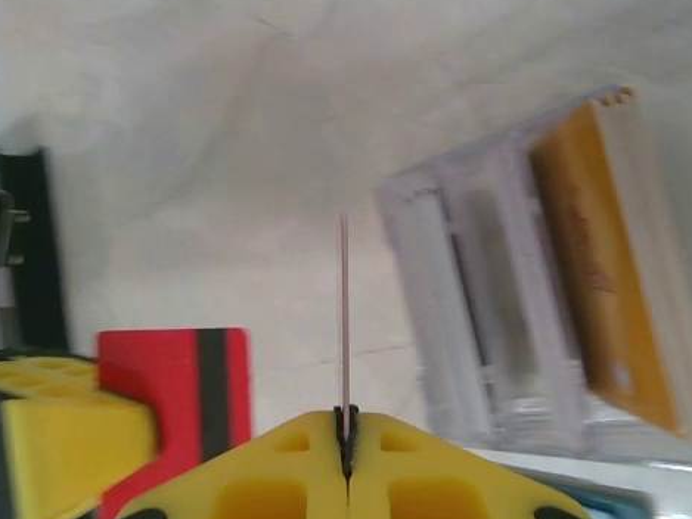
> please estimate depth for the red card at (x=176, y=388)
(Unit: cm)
16.6 centimetres
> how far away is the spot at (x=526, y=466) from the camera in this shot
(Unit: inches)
9.8 inches
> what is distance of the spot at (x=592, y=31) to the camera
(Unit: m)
0.210 metres
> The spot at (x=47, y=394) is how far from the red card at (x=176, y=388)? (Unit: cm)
3.9 centimetres
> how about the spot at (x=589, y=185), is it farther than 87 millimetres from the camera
Yes
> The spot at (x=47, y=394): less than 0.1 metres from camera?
No
